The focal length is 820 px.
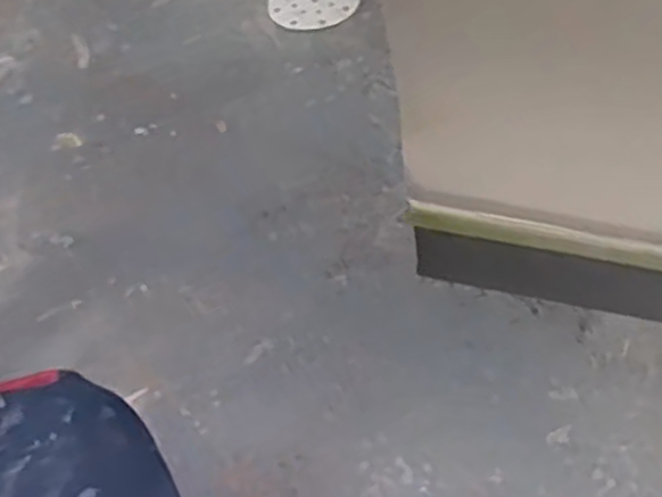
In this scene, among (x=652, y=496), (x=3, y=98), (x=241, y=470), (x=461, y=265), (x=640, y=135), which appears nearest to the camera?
(x=640, y=135)

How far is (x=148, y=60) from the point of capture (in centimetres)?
125.8

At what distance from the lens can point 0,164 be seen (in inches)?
46.78

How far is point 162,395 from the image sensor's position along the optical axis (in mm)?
935

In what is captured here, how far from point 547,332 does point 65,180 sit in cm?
67.4

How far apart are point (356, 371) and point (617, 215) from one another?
57.9 cm

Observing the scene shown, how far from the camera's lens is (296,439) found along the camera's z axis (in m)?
0.89

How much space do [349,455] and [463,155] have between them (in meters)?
0.56

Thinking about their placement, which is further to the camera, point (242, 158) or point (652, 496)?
point (242, 158)

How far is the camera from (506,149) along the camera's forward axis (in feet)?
1.18

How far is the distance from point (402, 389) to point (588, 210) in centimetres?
54.9

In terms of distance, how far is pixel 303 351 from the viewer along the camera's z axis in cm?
94.3

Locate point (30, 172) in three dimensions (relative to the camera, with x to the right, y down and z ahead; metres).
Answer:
(-0.400, -0.110, 1.176)

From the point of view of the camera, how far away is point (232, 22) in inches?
49.97

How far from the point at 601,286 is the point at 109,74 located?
0.95 meters

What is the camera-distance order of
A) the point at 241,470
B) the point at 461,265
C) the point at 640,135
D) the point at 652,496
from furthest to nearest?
the point at 241,470
the point at 652,496
the point at 461,265
the point at 640,135

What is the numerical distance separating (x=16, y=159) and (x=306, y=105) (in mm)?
398

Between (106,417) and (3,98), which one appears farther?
(3,98)

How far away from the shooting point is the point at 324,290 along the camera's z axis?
98.2 cm

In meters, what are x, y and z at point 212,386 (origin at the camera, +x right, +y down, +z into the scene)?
(-0.121, 0.142, 0.935)

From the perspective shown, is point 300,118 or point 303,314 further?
point 300,118

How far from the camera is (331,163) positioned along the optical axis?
1.09 m

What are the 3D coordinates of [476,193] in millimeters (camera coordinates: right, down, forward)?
(68, -26, 379)
